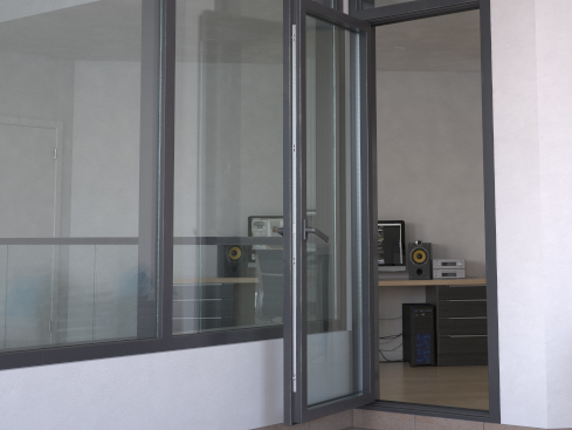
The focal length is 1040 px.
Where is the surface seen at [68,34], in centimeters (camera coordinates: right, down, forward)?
(-90, -75, 434)

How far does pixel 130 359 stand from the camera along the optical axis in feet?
14.7

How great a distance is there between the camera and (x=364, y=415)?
5524 millimetres

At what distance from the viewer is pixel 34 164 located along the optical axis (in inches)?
166

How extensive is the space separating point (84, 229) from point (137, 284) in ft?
1.20

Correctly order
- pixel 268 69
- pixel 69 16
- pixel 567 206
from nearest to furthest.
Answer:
pixel 69 16 → pixel 567 206 → pixel 268 69

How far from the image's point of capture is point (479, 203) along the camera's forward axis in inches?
383

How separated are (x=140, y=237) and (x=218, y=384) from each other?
789 millimetres

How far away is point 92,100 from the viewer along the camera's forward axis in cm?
443

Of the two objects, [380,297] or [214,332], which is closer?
[214,332]

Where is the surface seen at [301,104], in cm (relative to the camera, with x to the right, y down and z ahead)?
(7, -52, 490)

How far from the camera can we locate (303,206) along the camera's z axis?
490 cm

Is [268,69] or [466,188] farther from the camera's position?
[466,188]

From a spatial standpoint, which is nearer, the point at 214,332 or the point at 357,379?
the point at 214,332

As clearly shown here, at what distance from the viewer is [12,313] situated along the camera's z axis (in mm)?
4135

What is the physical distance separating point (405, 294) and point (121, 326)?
17.9 feet

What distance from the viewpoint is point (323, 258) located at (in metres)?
5.15

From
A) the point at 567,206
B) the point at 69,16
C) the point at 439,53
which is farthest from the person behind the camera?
the point at 439,53

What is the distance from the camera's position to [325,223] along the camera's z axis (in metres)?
5.18

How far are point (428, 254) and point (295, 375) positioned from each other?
4705 mm

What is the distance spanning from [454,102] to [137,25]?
5617 millimetres

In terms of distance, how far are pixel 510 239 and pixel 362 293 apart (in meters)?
0.91

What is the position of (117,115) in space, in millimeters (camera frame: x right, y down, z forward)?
(-723, -431, 4524)
